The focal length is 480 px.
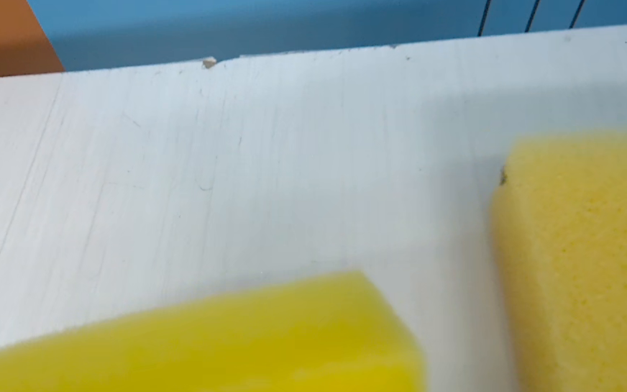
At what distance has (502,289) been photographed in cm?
15.1

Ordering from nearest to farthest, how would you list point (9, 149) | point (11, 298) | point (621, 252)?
point (621, 252), point (11, 298), point (9, 149)

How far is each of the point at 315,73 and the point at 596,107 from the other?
0.096 meters

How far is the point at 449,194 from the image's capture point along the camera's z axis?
0.559ft

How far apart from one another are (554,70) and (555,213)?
0.080 metres

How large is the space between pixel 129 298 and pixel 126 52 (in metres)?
0.260

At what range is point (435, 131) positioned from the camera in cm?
18.4

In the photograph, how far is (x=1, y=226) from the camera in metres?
0.169

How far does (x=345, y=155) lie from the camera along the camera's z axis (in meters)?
0.181

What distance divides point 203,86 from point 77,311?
0.101 m

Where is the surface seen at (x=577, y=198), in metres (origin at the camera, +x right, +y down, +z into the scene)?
(0.063, 0.001, 0.138)

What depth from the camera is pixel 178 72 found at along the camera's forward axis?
0.209m

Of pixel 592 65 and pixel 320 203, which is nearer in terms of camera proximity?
pixel 320 203

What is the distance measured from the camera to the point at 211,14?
0.354m

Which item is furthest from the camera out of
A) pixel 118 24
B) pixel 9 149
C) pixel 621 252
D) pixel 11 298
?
pixel 118 24

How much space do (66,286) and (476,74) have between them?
0.166 meters

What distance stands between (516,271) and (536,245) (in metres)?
0.011

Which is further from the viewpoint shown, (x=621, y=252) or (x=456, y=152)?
(x=456, y=152)

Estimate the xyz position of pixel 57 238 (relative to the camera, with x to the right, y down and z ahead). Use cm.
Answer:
(-9.6, 1.5, 16.5)

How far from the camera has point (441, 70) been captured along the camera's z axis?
0.658ft

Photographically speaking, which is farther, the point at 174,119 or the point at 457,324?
the point at 174,119

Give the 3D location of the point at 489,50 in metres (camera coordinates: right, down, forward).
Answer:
(0.063, -0.050, 0.205)

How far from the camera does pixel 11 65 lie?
13.42 inches
